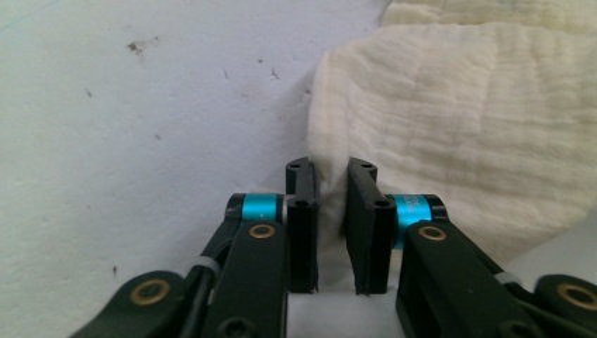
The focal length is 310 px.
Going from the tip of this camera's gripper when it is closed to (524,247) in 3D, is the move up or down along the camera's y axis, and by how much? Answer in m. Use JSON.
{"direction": "down", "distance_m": 0.019}

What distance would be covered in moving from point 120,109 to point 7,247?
0.185 feet

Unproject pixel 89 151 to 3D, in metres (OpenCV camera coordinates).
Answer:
(-0.075, -0.006, 0.108)

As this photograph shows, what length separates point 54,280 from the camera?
0.092 m

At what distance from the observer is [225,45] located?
0.137m

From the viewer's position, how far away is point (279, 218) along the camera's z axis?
80 millimetres

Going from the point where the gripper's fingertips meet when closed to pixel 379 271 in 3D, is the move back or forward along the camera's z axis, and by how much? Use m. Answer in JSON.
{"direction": "back", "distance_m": 0.037}

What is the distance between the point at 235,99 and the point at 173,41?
0.128 feet

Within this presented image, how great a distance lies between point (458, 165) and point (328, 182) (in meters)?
0.049

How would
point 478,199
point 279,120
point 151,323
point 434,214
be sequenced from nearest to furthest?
point 151,323 < point 434,214 < point 478,199 < point 279,120

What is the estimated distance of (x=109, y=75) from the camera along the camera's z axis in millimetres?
121

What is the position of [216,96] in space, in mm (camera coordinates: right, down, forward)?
(-34, -30, 126)

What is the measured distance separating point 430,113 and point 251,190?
0.074 m

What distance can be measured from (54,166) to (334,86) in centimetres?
10.4

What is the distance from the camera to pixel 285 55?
14.1cm

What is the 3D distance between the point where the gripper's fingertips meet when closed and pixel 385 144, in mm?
28

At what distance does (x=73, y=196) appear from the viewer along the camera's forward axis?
10.2 centimetres

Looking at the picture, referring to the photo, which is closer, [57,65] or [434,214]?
[434,214]

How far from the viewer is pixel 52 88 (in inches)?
4.51

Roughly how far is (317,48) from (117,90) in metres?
0.089

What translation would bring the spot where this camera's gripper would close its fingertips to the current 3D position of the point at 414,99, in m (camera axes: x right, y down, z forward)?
(0.037, -0.035, 0.009)

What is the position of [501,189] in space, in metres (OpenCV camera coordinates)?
(0.069, 0.007, 0.104)

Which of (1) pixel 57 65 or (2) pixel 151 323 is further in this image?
(1) pixel 57 65

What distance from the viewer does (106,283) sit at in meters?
0.094

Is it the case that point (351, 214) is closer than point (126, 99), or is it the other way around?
point (351, 214)

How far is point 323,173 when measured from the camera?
0.320 feet

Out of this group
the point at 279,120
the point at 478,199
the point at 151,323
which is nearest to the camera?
the point at 151,323
